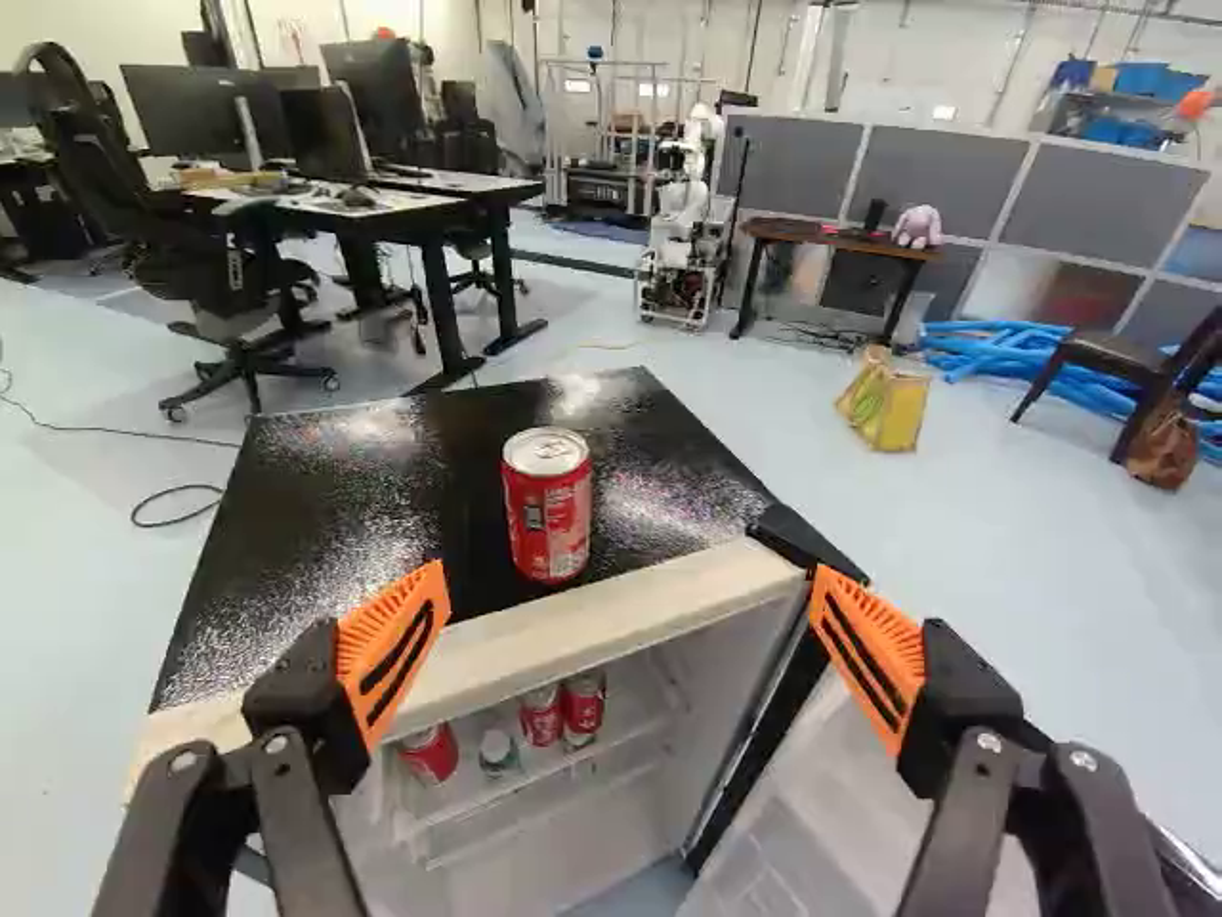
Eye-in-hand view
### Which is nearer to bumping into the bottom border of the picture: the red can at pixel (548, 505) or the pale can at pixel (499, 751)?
the pale can

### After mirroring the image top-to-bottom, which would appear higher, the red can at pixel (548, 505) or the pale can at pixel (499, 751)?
the pale can

